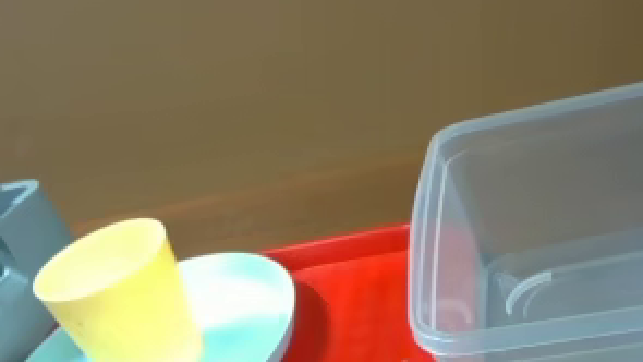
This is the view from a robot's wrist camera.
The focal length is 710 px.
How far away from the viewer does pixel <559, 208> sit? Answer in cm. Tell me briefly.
Roughly 39.1 cm from the viewpoint.

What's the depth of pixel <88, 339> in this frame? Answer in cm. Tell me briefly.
Looks like 40.0 cm.

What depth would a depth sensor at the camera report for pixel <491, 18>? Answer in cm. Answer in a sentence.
It's roughly 56.6 cm from the lens.

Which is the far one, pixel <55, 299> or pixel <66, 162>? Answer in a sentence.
Pixel <66, 162> is further away.

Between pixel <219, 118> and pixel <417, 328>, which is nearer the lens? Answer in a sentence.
Pixel <417, 328> sits closer.

